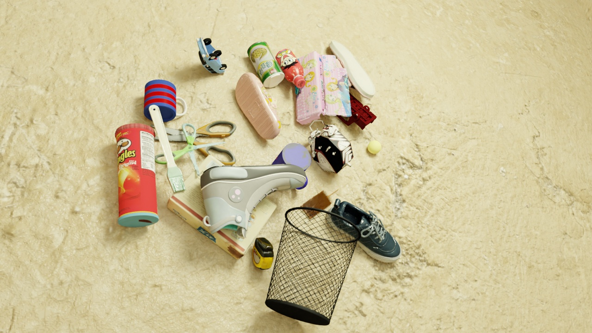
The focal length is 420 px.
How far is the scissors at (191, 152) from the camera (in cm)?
100.9
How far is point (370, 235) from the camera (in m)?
1.058
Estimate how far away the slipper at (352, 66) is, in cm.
134.1
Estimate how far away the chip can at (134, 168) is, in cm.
92.9
